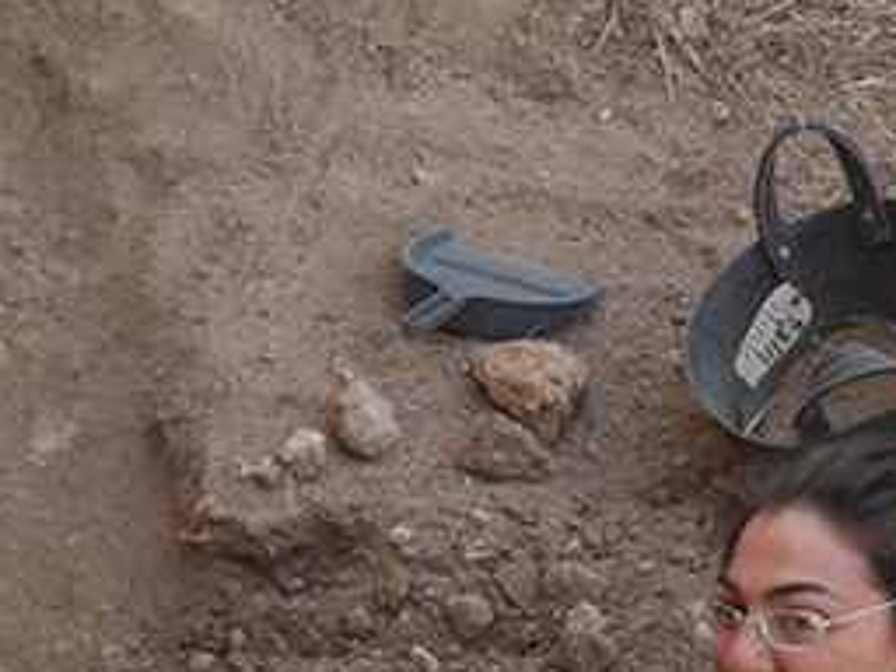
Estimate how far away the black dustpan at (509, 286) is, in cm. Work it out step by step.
Edge pixels: (404, 270), (603, 280)
Actual span: about 27.8 cm
Span in the image = sqrt((603 - 404)^2 + (280 - 270)^2) = 199 px
Focal length: about 2800 px
Depth = focal length * actual span / span in the image = 2800 * 27.8 / 199 = 391.2 cm
